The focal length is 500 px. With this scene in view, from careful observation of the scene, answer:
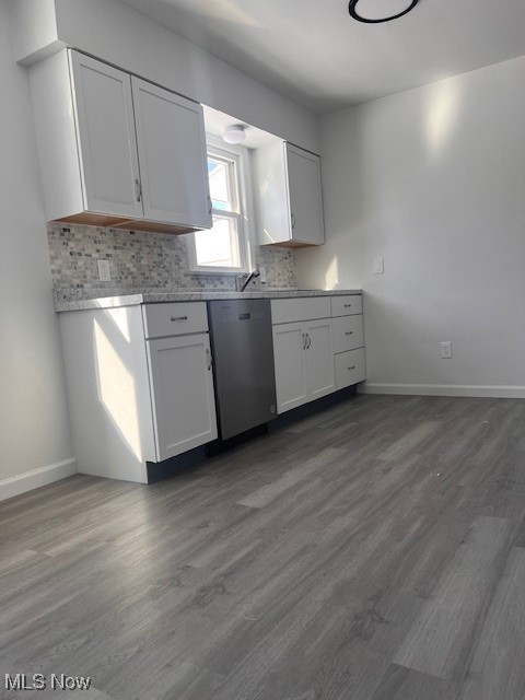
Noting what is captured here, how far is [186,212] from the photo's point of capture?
2.81 m

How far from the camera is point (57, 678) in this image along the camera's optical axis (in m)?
1.07

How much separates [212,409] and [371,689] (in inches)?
65.1

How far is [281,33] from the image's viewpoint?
2.82m

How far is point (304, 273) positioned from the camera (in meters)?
4.38

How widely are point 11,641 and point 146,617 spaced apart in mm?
317

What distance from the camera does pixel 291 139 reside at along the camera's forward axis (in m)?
3.80

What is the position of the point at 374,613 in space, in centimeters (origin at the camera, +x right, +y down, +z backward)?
(27, 63, -120)

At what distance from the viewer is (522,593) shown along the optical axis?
123cm

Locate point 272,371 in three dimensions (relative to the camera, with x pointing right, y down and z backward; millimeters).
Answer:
(61, 126, -2965)

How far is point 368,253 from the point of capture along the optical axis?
13.3ft

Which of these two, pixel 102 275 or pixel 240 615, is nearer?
pixel 240 615

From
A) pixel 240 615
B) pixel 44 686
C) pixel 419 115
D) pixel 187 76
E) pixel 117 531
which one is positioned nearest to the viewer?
pixel 44 686

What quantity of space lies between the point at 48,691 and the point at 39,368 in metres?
1.63

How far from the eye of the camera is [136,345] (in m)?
2.19

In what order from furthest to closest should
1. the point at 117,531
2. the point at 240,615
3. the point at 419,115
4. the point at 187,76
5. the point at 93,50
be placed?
the point at 419,115 → the point at 187,76 → the point at 93,50 → the point at 117,531 → the point at 240,615

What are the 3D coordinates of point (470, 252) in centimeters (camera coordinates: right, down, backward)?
(149, -70, -359)

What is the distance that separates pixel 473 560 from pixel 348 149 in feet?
11.3

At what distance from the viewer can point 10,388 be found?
2.27 m

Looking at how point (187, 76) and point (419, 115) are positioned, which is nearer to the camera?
point (187, 76)

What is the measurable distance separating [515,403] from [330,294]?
144 centimetres

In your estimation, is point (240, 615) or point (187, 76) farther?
point (187, 76)

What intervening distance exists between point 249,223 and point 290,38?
1283 mm
